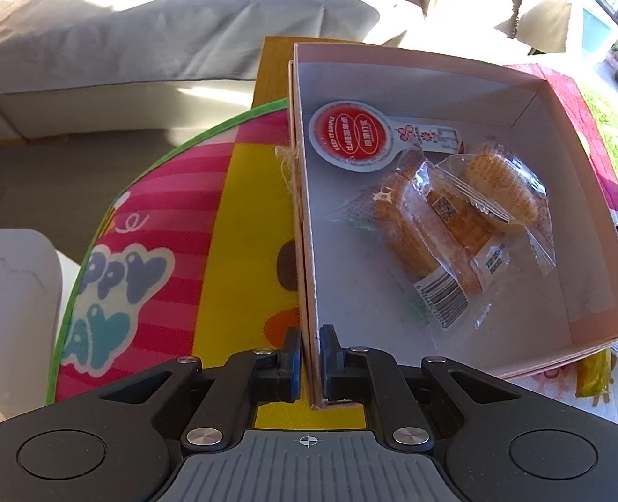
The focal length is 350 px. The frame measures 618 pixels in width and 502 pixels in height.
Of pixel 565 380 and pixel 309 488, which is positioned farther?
pixel 565 380

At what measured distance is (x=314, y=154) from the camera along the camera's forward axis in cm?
22.2

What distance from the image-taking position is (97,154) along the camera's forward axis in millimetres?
825

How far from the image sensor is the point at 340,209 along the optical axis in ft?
0.684

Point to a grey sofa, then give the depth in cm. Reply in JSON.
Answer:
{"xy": [119, 35], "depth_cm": 50.6}

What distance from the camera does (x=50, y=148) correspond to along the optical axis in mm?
825

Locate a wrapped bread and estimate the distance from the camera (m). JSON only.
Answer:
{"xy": [423, 232], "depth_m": 0.178}

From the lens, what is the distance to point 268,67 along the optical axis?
28.3 cm

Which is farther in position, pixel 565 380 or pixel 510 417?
pixel 565 380

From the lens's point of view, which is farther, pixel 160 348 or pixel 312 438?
pixel 160 348

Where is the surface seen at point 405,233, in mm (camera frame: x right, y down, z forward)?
(51, -9, 181)

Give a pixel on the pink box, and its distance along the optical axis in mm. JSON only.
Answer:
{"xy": [447, 61], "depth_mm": 194}

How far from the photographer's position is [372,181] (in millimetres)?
217

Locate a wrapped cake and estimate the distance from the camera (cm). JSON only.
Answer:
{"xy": [501, 187], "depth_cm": 17.0}

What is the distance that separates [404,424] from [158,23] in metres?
0.690

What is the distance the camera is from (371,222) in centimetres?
19.7

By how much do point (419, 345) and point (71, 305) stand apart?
0.230m

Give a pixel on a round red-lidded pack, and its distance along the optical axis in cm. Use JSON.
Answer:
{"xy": [349, 138], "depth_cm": 21.8}

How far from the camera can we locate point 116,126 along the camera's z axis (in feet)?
2.559

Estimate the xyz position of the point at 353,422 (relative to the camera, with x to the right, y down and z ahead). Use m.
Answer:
(0.025, 0.094, 0.174)

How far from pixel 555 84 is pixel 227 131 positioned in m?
0.378

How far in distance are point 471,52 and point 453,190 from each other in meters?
0.542
